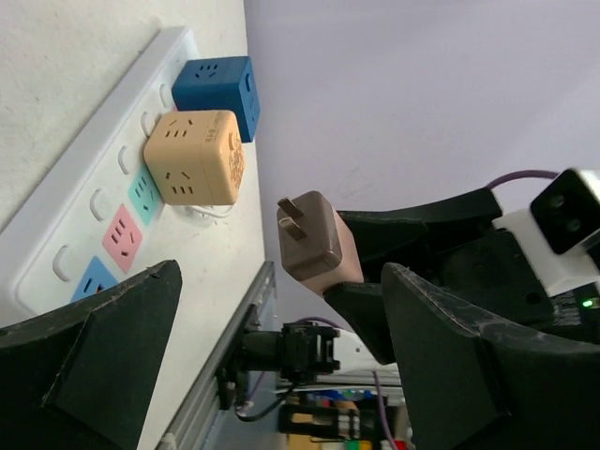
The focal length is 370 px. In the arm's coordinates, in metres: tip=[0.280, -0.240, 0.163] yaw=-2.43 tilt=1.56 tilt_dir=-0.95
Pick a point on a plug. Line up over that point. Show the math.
Plug: at (192, 150)
Spot straight below the gripper: (27, 283)
Error right in the image ≈ 0.037 m
Error up in the image ≈ 0.116 m
Image right, in the arm's axes = (cos(yaw), sin(yaw)) = (cos(-2.43), sin(-2.43)) = (-0.757, -0.653)
Image up, in the arm's axes = (-sin(yaw), cos(yaw)) = (0.653, -0.757)
Move = error right × image right + error up × image up = 0.037 × (-0.757, -0.653) + 0.116 × (0.653, -0.757) = (0.048, -0.112) m
Goal = tip + move = (0.280, -0.240) + (0.048, -0.112) = (0.328, -0.352) m
Distance to move = √(0.048² + (-0.112)²) = 0.122 m
Lined up before moving (within 0.02 m)? 0.122 ≥ 0.02, so no
